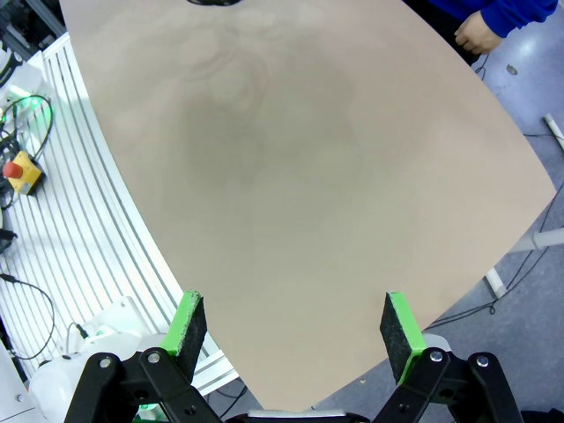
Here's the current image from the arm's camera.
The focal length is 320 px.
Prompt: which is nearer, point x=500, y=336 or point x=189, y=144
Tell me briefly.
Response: Closer: point x=189, y=144

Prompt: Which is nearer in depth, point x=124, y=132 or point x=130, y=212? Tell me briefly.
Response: That would be point x=124, y=132.

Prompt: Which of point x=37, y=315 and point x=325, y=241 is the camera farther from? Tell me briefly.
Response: Point x=37, y=315 lies farther out.

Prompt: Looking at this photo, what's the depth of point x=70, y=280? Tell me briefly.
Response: Its depth is about 57.3 cm.

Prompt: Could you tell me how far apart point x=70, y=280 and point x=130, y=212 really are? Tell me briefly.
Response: 21.3 cm or so.

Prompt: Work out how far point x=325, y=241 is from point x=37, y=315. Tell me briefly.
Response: Roughly 67.4 cm in a straight line.

